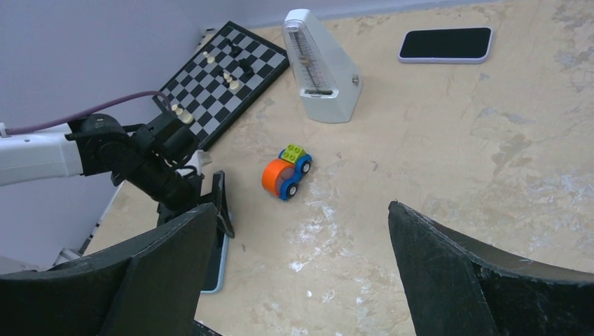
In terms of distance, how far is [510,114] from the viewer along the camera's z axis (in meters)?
0.456

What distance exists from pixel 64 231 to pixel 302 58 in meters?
0.706

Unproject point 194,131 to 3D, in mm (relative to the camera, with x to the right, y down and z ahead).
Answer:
(-254, -96, 711)

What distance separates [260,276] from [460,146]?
0.381 metres

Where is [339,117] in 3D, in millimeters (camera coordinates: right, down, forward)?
(68, -101, 562)

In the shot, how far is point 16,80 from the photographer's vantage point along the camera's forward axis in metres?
0.613

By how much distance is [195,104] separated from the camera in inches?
29.79

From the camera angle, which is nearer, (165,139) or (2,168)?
(2,168)

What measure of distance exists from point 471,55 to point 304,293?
483mm

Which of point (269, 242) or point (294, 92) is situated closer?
point (269, 242)

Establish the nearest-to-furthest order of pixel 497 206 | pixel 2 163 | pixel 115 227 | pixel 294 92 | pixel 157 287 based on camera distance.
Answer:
pixel 157 287 → pixel 2 163 → pixel 497 206 → pixel 294 92 → pixel 115 227

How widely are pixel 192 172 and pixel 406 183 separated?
378 millimetres

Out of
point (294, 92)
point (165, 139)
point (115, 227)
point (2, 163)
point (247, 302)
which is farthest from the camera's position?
point (115, 227)

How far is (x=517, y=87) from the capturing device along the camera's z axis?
0.469 metres

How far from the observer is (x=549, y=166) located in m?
0.406

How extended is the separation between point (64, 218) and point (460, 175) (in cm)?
86.0

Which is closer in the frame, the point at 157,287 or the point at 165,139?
the point at 157,287

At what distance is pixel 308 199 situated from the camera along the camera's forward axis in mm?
532

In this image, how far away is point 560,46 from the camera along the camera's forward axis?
1.544 feet

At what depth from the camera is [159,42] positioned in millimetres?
868

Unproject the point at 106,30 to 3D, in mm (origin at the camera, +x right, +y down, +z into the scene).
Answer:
(-486, -352, 745)

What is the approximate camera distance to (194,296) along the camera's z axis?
4.76 inches

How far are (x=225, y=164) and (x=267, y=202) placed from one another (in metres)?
0.153
